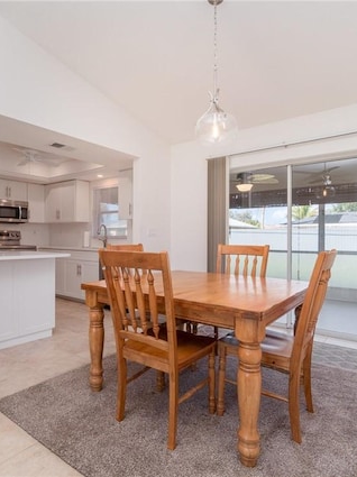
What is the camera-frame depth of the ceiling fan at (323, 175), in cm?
367.8
